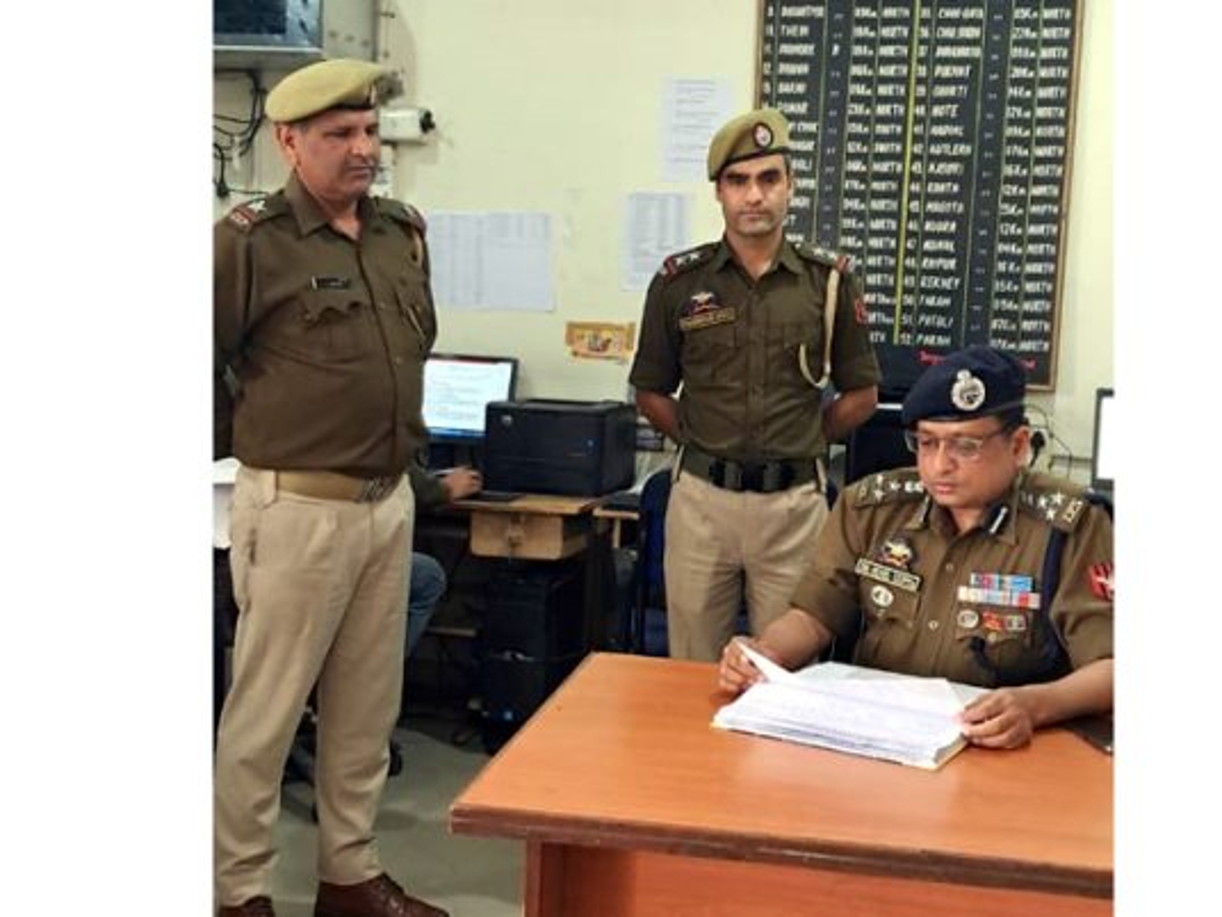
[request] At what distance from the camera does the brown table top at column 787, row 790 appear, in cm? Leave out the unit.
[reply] 295.9
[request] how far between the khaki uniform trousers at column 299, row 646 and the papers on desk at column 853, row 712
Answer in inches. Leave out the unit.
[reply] 47.7
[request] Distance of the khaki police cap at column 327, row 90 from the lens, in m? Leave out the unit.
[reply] 3.827
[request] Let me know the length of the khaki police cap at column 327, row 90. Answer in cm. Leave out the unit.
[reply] 21.7
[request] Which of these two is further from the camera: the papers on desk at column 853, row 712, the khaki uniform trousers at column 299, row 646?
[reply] khaki uniform trousers
